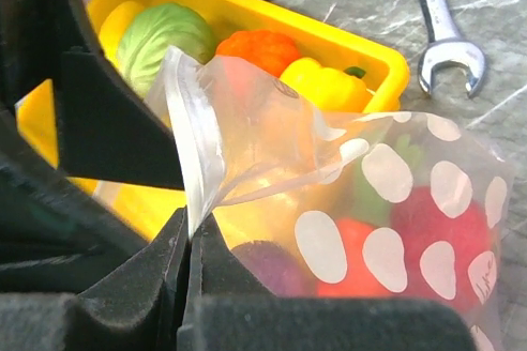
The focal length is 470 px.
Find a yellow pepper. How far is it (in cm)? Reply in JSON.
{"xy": [324, 82], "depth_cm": 32.8}
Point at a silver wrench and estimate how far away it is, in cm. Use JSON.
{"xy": [434, 2], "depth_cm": 37.5}
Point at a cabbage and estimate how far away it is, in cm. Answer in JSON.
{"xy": [167, 33], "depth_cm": 41.6}
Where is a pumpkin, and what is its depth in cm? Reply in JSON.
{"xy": [264, 49], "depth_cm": 38.8}
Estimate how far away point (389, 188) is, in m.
0.20
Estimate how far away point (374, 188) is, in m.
0.20
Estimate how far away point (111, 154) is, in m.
0.23
